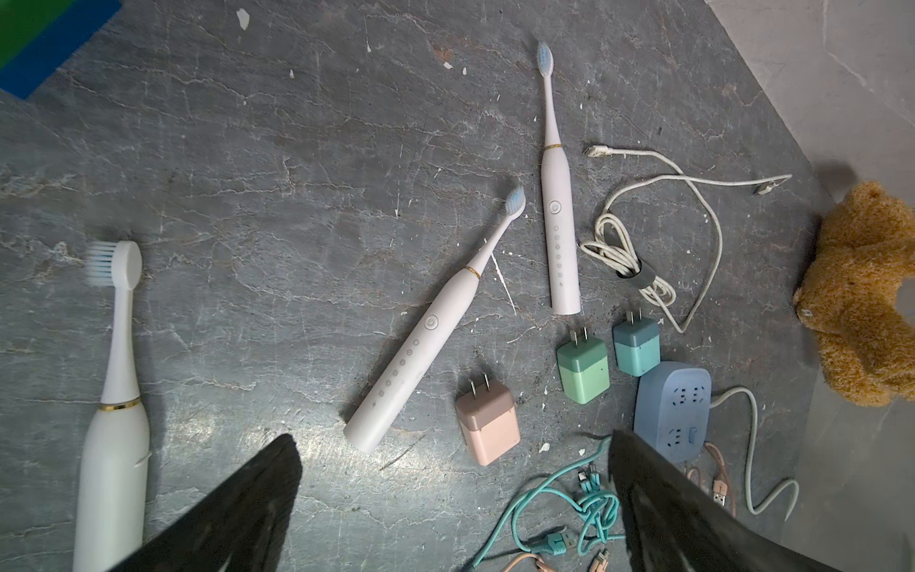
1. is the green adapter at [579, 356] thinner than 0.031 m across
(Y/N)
N.
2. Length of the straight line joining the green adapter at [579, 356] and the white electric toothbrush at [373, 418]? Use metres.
0.181 m.
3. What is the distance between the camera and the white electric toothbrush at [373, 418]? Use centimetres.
20.8 cm.
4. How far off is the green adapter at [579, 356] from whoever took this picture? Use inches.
11.2 in.
